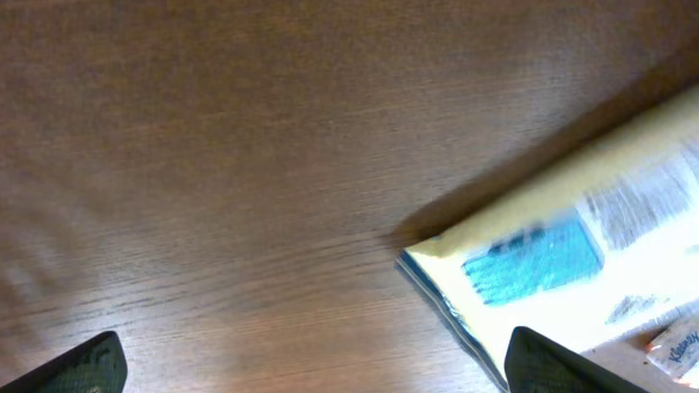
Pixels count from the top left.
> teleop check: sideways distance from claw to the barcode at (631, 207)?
right: 14.8 cm
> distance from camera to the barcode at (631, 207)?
18.0 cm
